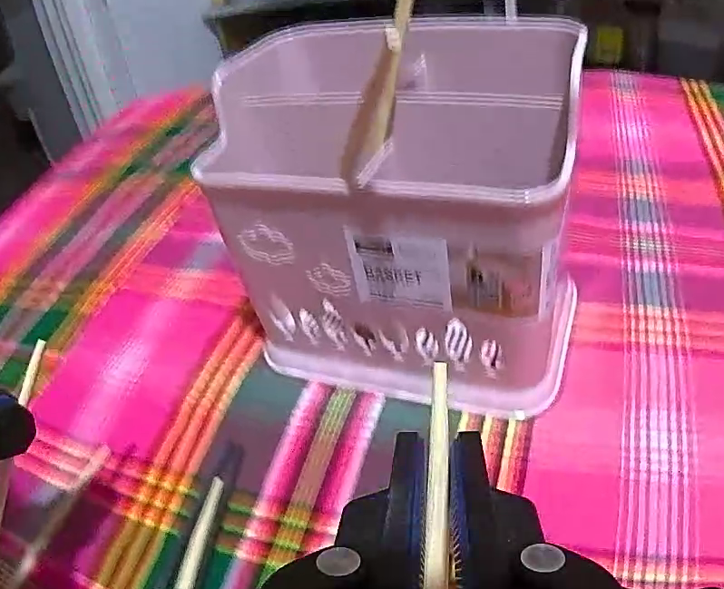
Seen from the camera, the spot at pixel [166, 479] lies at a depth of 24.1 centimeters.
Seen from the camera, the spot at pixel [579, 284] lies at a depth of 28.2 centimeters.
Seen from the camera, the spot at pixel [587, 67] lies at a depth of 126.7 centimeters.
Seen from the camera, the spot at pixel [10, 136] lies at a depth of 255.2 centimeters.
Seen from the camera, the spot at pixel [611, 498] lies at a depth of 19.1 centimeters.
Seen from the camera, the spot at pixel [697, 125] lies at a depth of 39.2 centimeters.
